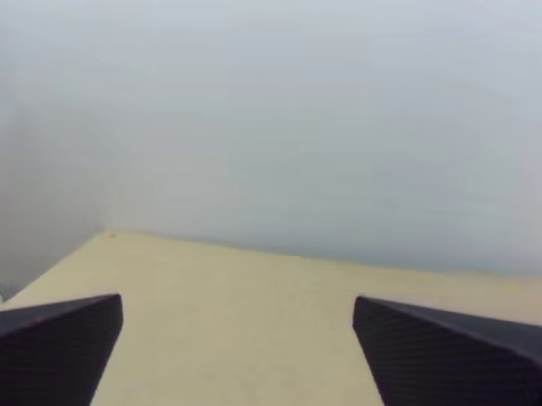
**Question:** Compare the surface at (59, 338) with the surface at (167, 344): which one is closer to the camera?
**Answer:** the surface at (59, 338)

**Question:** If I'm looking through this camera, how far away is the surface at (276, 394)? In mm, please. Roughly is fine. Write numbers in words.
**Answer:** two hundred seventy-three millimetres

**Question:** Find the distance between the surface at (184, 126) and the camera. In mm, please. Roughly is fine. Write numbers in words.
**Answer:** five hundred twenty-four millimetres

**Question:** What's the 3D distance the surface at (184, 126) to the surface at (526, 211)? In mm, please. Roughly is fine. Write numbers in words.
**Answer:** five hundred sixty-eight millimetres

